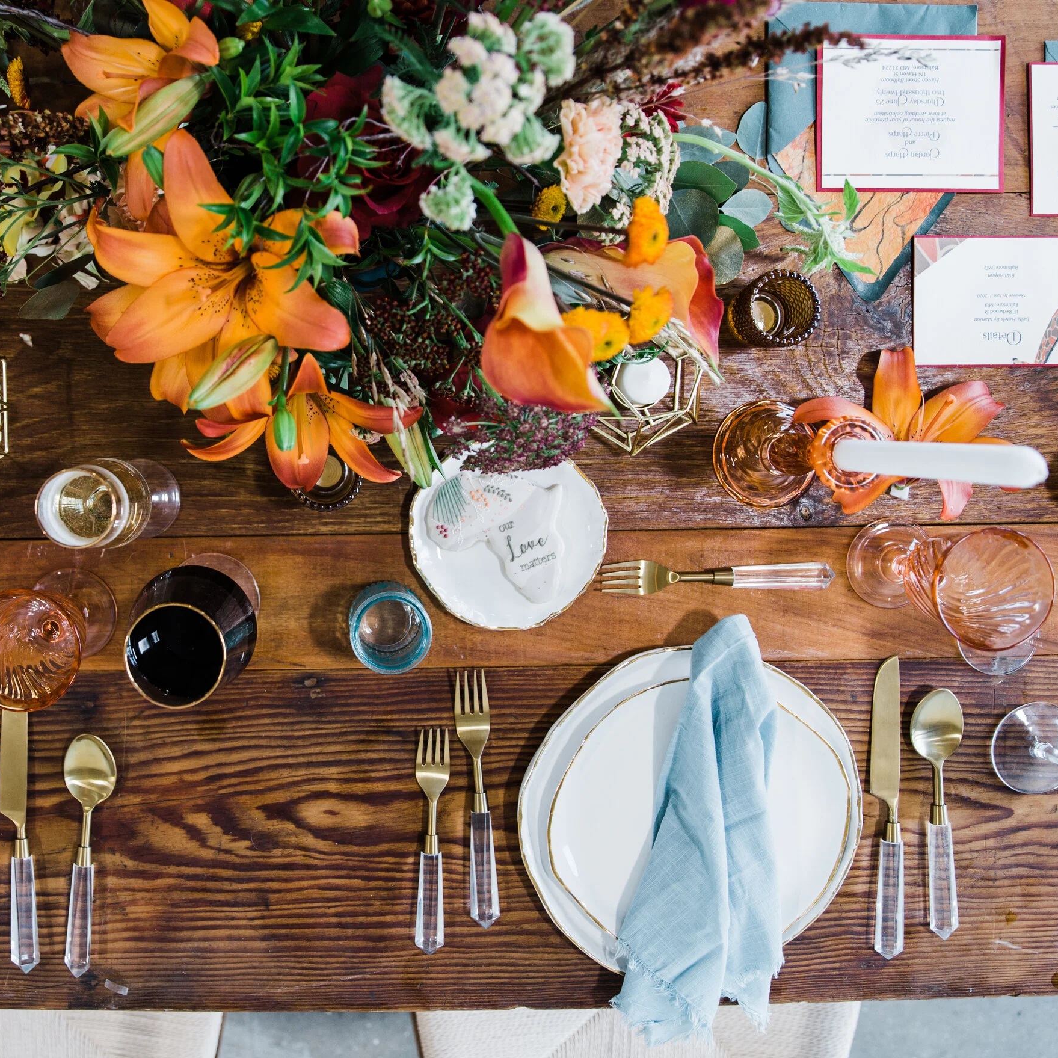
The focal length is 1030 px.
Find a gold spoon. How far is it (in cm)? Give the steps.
Pixel: (939, 832)
Edge pixels: (939, 687), (942, 937)
Span in pixels = sqrt((942 - 939)^2 + (937 - 687)^2) = 250 px
Physical span ≈ 19.9 cm
Distance from the camera = focal length * physical span / span in pixels = 1030 * 19.9 / 250 = 82.0 cm
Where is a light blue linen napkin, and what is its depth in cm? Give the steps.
Pixel: (709, 855)
Edge pixels: (685, 1035), (739, 614)
Span in pixels = sqrt((739 - 685)^2 + (1035 - 614)^2) = 424 px
Physical span ≈ 32.4 cm
Distance from the camera = focal length * physical span / span in pixels = 1030 * 32.4 / 424 = 78.7 cm
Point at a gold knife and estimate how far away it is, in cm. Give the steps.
Pixel: (891, 797)
Edge pixels: (888, 662), (891, 957)
Span in pixels = sqrt((891 - 888)^2 + (957 - 662)^2) = 295 px
Physical span ≈ 23.5 cm
Distance from the camera = focal length * physical span / span in pixels = 1030 * 23.5 / 295 = 82.1 cm
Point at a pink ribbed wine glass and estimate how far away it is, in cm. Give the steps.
Pixel: (960, 587)
Edge pixels: (850, 545), (1046, 618)
Span in pixels = sqrt((1046 - 850)^2 + (618 - 545)^2) = 209 px
Physical span ≈ 16.0 cm
Distance from the camera = focal length * physical span / span in pixels = 1030 * 16.0 / 209 = 78.9 cm
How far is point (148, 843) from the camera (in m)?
0.821
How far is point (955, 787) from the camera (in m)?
0.834
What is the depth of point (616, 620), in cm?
82.1
